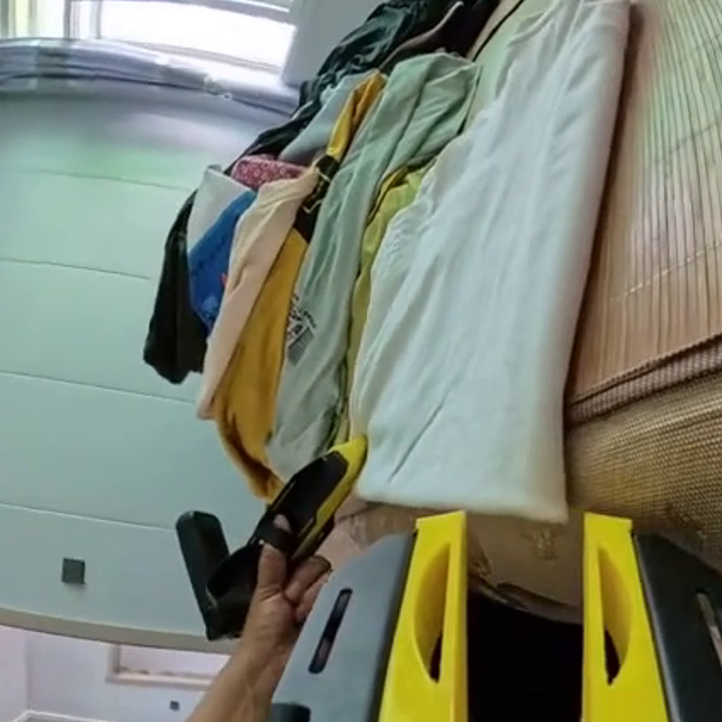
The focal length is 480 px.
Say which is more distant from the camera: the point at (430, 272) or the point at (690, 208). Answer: the point at (430, 272)
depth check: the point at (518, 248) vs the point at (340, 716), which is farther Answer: the point at (518, 248)
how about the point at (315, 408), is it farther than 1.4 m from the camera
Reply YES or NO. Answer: NO
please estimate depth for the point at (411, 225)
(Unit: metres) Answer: 0.428 m
